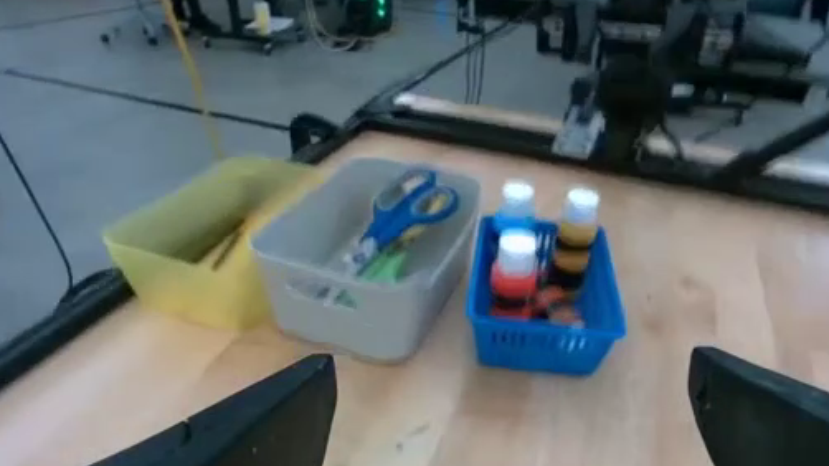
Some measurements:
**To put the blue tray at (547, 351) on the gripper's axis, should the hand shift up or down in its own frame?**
Down

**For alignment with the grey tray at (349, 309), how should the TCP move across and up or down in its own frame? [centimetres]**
9.1 centimetres to the left; 10.0 centimetres down

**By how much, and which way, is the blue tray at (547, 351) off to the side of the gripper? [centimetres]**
5.3 centimetres to the right

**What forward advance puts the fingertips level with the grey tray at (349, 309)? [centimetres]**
About 25.7 centimetres

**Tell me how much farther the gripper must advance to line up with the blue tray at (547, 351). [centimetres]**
About 25.4 centimetres

